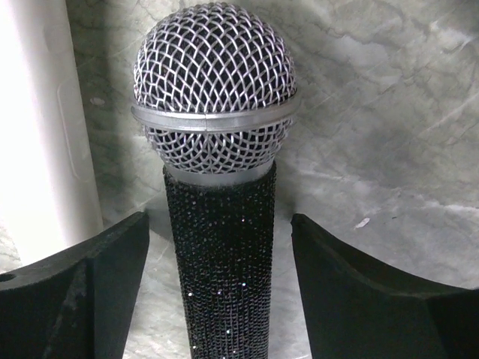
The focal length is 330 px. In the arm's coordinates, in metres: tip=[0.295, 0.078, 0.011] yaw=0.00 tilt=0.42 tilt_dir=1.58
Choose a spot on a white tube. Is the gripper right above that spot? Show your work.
White tube: at (3, 37)
Spot straight below the gripper: (218, 219)
Error right in the image ≈ -0.055 m
Error up in the image ≈ 0.078 m
Image right, in the arm's axes = (cos(yaw), sin(yaw)) = (cos(0.00), sin(0.00)) = (1.000, 0.000)
Image up, in the arm's axes = (-sin(yaw), cos(yaw)) = (0.000, 1.000)
Move = error right × image right + error up × image up = -0.055 × (1.000, 0.000) + 0.078 × (0.000, 1.000) = (-0.055, 0.078) m
Target = tip + move = (0.295, 0.078) + (-0.055, 0.078) = (0.240, 0.156) m
Distance to move = √((-0.055)² + 0.078²) = 0.095 m
Lined up (within 0.02 m)? 0.095 ≥ 0.02, so no
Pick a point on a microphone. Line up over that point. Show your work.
Microphone: at (217, 101)
Spot straight below the gripper: (218, 219)
Error right in the image ≈ 0.003 m
Error up in the image ≈ 0.063 m
Image right, in the arm's axes = (cos(yaw), sin(yaw)) = (cos(0.00), sin(0.00)) = (1.000, 0.000)
Image up, in the arm's axes = (-sin(yaw), cos(yaw)) = (0.000, 1.000)
Move = error right × image right + error up × image up = 0.003 × (1.000, 0.000) + 0.063 × (0.000, 1.000) = (0.003, 0.063) m
Target = tip + move = (0.295, 0.078) + (0.003, 0.063) = (0.298, 0.141) m
Distance to move = √(0.003² + 0.063²) = 0.063 m
Lined up before moving (within 0.02 m)? 0.063 ≥ 0.02, so no
